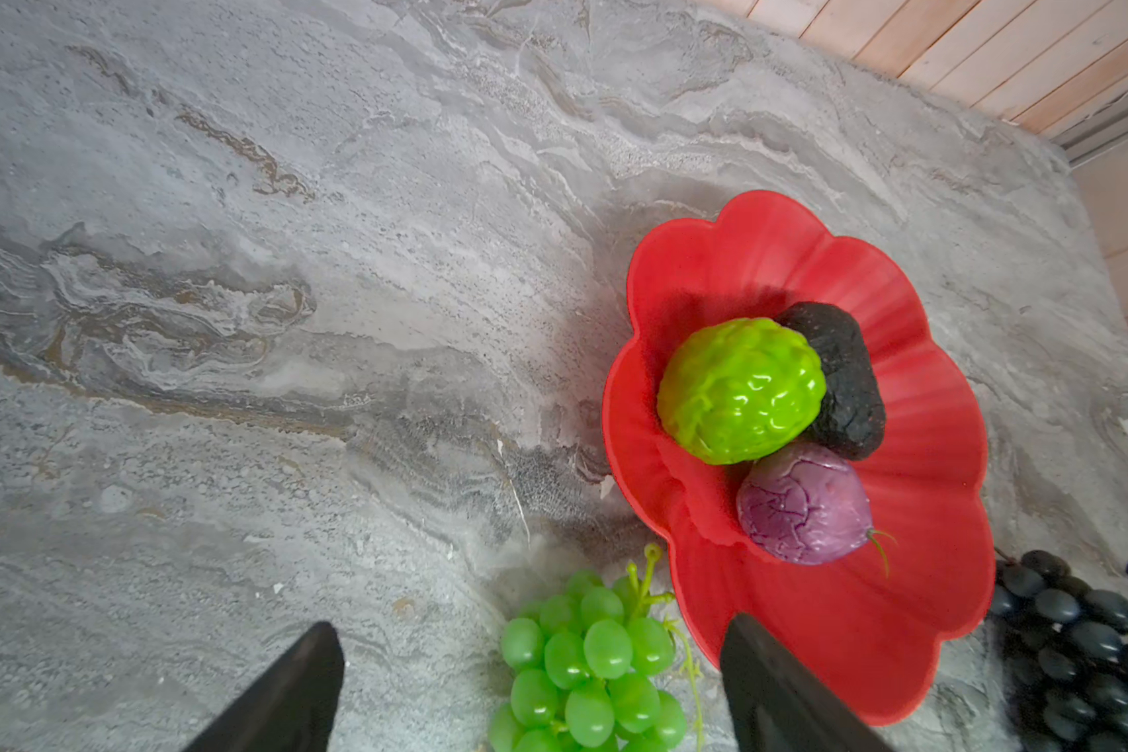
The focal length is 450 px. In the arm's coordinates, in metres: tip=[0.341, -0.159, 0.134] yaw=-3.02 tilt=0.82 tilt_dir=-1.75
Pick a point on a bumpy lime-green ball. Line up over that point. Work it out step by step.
Bumpy lime-green ball: at (744, 383)
Going straight down, the gripper lands at: (448, 589)
Error right in the image ≈ 0.122 m
Error up in the image ≈ 0.084 m
Image right, in the arm's axes = (cos(yaw), sin(yaw)) = (cos(-3.02), sin(-3.02)) = (-0.993, -0.121)
Image up, in the arm's axes = (-sin(yaw), cos(yaw)) = (0.121, -0.993)
Move = error right × image right + error up × image up = 0.122 × (-0.993, -0.121) + 0.084 × (0.121, -0.993) = (-0.111, -0.098) m
Target = tip + move = (0.341, -0.159) + (-0.111, -0.098) = (0.230, -0.257) m
Length of the move = √((-0.111)² + (-0.098)²) = 0.148 m
Lined up already (within 0.02 m)? 0.148 ≥ 0.02, so no
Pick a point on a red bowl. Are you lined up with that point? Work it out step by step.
Red bowl: at (863, 626)
Going straight down, the gripper lands at: (448, 589)
Error right in the image ≈ 0.212 m
Error up in the image ≈ -0.021 m
Image right, in the arm's axes = (cos(yaw), sin(yaw)) = (cos(-3.02), sin(-3.02)) = (-0.993, -0.121)
Image up, in the arm's axes = (-sin(yaw), cos(yaw)) = (0.121, -0.993)
Move = error right × image right + error up × image up = 0.212 × (-0.993, -0.121) + (-0.021) × (0.121, -0.993) = (-0.213, -0.005) m
Target = tip + move = (0.341, -0.159) + (-0.213, -0.005) = (0.128, -0.164) m
Length of the move = √((-0.213)² + (-0.005)²) = 0.213 m
Lined up (within 0.02 m)? 0.213 ≥ 0.02, so no
